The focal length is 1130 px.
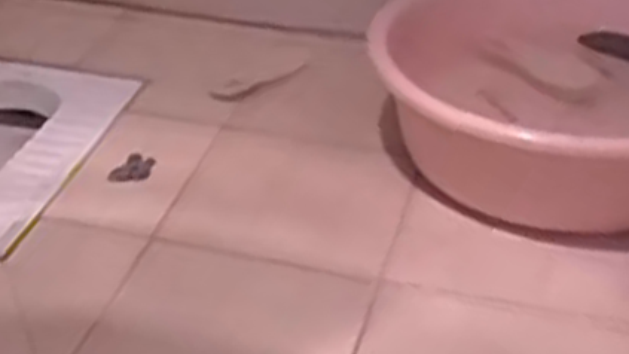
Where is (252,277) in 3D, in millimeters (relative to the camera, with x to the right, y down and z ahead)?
(-75, 121, 1360)

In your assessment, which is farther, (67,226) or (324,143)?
(324,143)

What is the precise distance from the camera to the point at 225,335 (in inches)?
49.75

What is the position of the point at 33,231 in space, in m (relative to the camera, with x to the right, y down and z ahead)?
(-0.358, 0.069, 1.414)

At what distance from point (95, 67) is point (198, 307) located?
0.669m

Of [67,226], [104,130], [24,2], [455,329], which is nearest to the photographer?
[455,329]

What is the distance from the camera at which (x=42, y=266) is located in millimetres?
1375

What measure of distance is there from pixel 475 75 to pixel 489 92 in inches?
1.41

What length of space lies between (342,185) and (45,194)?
395mm

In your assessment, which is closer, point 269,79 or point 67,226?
point 67,226

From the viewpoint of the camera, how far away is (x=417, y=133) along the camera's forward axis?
1.552 metres

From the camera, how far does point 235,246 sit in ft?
4.641

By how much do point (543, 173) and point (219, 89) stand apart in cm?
53.8

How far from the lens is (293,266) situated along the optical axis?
138.2 centimetres

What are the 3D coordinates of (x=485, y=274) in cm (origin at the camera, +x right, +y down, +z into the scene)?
(20.2, 11.5, 134.7)

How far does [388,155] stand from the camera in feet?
5.194

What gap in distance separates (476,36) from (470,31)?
0.037 feet

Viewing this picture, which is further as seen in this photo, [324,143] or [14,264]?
[324,143]

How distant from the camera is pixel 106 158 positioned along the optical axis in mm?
1558

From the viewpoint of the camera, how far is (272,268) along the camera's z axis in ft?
4.509

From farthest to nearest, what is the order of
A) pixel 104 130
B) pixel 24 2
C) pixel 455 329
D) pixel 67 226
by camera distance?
pixel 24 2, pixel 104 130, pixel 67 226, pixel 455 329

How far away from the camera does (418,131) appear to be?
5.088ft

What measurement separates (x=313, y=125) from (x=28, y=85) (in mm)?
461
